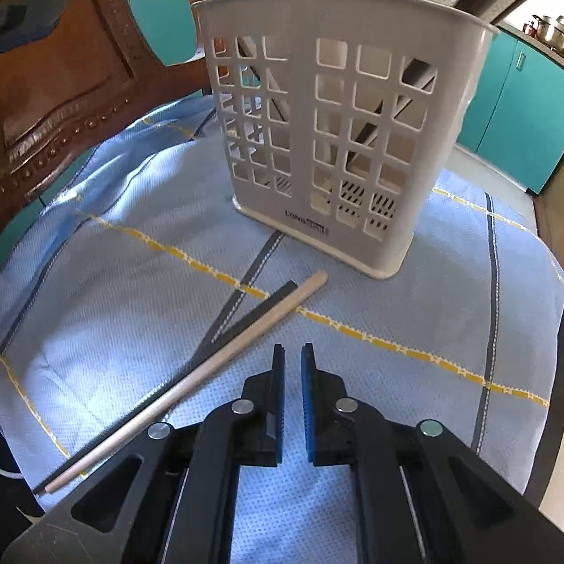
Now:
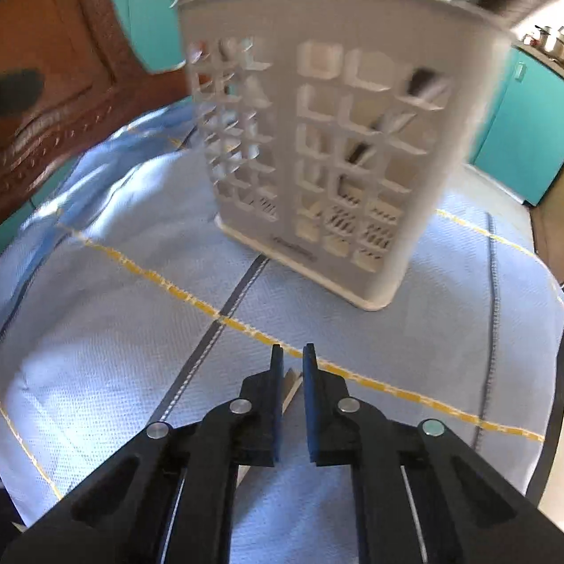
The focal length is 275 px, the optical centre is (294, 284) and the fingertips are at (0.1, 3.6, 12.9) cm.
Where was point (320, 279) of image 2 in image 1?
[332, 251]
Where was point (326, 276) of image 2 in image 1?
[337, 248]
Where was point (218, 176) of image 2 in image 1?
[236, 159]
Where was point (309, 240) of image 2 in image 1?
[322, 214]
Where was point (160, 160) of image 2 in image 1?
[174, 149]
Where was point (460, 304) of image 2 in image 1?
[463, 274]
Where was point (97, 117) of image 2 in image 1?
[114, 110]
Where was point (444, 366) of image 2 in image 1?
[450, 328]
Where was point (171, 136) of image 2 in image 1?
[183, 127]
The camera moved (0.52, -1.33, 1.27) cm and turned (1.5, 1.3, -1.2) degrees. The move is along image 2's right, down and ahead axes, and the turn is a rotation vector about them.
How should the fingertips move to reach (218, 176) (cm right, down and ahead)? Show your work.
Same point in image 1: (236, 159)
Lens distortion: large, but it mostly cancels out here
Without the rotation = (236, 159) rotated by (-1.5, -1.3, 1.2) degrees = (233, 166)
Parallax in x = 233 − 218 = 15 px
Pixels from centre = 233 − 294 = -61 px
Depth = (focal length × move right − pixels from centre × move ahead) / parallax = (275 × 0.52 − (-61) × 1.27) / 15 = (143 − (-77.47)) / 15 = 220.47 / 15 = 14.7 cm
Right of the camera ≈ -4.4 cm
Down from the camera ≈ -6.3 cm
From the fingertips = (right, down, depth) − fingertips = (-4.4, -6.3, 14.7) − (0.1, 3.6, 12.9) = (-4.5, -9.9, 1.8) cm
Between the fingers? no
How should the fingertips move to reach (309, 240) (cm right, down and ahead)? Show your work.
Same point in image 1: (322, 214)
Lens distortion: too large to triangulate
Estimated depth ≈ 13.7 cm
Right of the camera = (x − centre x) × depth / focal length = (309 − 294) × 13.7 / 275 = 0.7 cm
Down from the camera = (y − centre y) × depth / focal length = (240 − 284) × 13.7 / 275 = -2.2 cm
From the fingertips = (right, down, depth) − fingertips = (0.7, -2.2, 13.7) − (0.1, 3.6, 12.9) = (0.6, -5.8, 0.8) cm
Between the fingers? no
